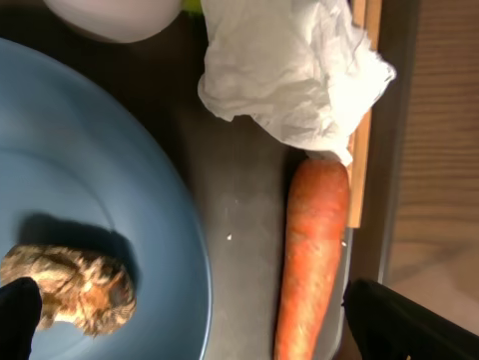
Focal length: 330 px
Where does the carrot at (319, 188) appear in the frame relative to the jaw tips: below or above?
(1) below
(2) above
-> (2)
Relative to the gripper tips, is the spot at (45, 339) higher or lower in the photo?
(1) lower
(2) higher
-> (1)
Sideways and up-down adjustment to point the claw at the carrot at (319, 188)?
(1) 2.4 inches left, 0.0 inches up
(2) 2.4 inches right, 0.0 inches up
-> (2)
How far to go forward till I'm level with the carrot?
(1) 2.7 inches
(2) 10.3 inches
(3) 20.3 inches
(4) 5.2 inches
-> (1)
